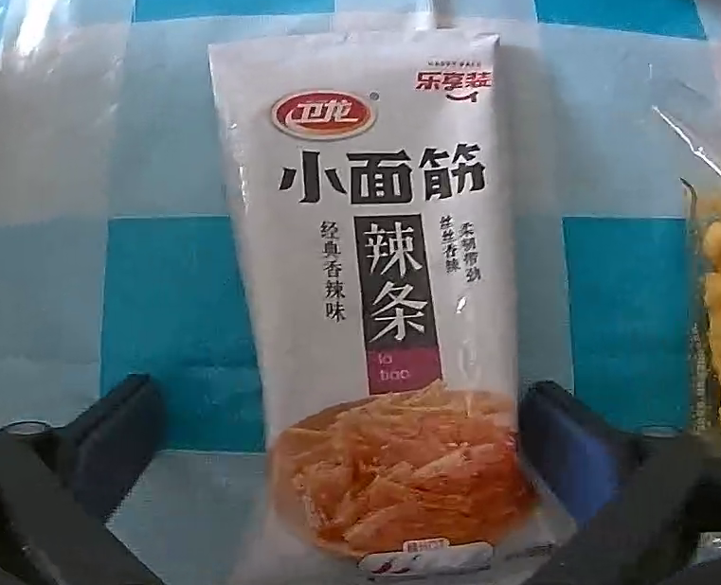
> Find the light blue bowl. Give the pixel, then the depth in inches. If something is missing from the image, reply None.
None
> What is the distance between the camera and the grey spicy-strip packet seen at (x=369, y=276)? Report lengths in inches. Round it. Digits only. If something is missing from the image, reply None.
6
